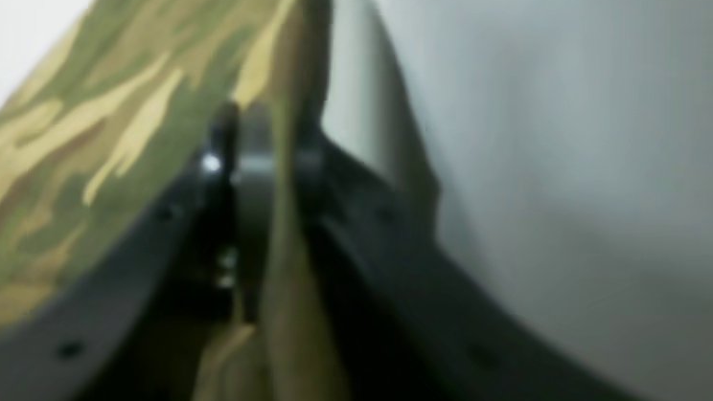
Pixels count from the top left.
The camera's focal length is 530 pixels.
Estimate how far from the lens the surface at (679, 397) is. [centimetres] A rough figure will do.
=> Estimated at 9 cm.
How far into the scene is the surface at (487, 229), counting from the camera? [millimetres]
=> 107 mm or so.
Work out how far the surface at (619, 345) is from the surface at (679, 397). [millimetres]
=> About 10 mm, straight-line.
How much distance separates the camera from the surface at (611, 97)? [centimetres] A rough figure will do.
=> Estimated at 10 cm.
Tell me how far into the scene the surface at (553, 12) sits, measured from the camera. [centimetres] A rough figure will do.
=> Estimated at 11 cm.
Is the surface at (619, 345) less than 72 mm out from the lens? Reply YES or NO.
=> NO
